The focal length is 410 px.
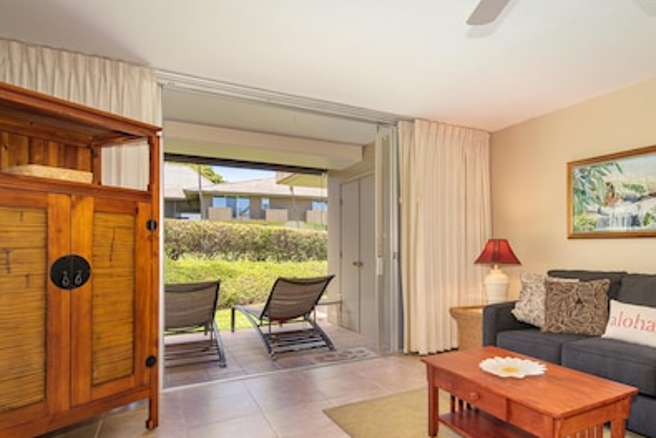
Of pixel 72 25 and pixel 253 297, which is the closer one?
pixel 72 25

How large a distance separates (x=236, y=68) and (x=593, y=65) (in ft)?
8.58

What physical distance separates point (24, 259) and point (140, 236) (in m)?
0.56

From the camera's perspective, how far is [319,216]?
7312 mm

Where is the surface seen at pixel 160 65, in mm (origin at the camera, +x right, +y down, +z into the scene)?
(-1164, -1071, 3396)

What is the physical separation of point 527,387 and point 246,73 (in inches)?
116

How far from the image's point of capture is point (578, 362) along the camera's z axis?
229 cm

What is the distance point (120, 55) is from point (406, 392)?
3126mm

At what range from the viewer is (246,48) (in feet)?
10.0

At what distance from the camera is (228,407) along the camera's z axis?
2.86 m

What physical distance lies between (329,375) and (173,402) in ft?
3.95

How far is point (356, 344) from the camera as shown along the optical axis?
15.5ft

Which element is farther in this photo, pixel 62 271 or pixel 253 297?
pixel 253 297

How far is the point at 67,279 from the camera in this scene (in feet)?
7.50

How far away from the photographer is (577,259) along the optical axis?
3502 mm

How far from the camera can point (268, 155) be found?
5819 millimetres

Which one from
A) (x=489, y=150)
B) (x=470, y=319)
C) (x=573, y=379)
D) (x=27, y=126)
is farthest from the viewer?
(x=489, y=150)

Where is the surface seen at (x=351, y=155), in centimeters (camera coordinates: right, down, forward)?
(36, -79, 556)

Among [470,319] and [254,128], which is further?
[254,128]

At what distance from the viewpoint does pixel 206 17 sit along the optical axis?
2.71 metres

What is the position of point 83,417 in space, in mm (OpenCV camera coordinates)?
(-1247, 1051, 2249)

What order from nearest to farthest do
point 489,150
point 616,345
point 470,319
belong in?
1. point 616,345
2. point 470,319
3. point 489,150

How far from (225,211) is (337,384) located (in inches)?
166
